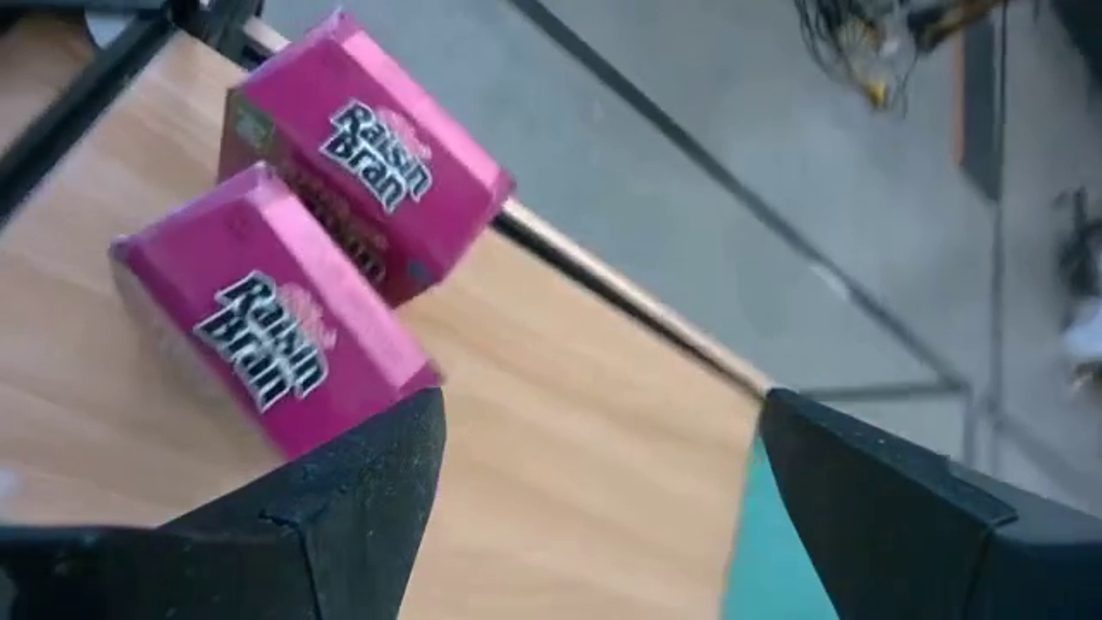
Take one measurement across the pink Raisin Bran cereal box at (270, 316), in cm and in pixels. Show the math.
Physical span ≈ 4.2 cm
Endpoints: (200, 373), (344, 259)
Apparent span = √((344 − 200)² + (373 − 259)²) = 184 px
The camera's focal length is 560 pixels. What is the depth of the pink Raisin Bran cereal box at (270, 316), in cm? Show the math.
Depth = focal length × physical span / apparent span = 560 × 4.2 / 184 = 12.8 cm
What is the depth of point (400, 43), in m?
1.39
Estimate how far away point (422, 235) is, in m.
0.16
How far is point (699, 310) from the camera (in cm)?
179.7
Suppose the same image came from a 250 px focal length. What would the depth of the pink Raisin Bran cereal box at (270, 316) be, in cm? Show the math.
Depth = focal length × physical span / apparent span = 250 × 4.2 / 184 = 5.7 cm
